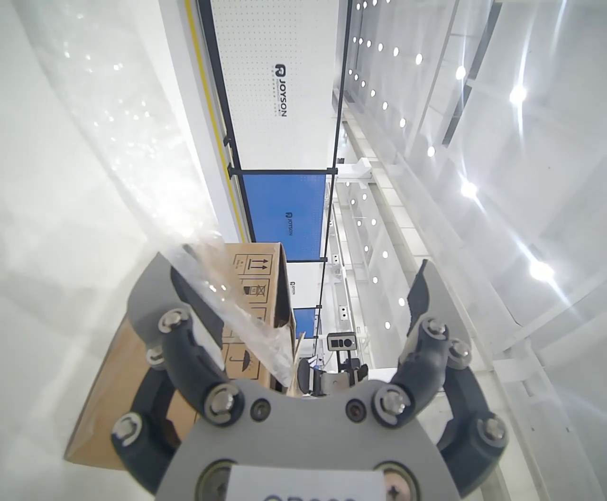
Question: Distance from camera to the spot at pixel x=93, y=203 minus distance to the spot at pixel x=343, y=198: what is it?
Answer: -9.78 metres

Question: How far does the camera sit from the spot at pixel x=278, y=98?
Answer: 1.99 metres

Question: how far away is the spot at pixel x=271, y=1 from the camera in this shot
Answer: 1.51 metres

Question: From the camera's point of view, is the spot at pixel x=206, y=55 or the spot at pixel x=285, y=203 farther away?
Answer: the spot at pixel x=285, y=203

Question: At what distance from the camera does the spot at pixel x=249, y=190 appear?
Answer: 2.65 metres

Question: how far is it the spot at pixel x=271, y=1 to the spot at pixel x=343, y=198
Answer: 8.66 metres

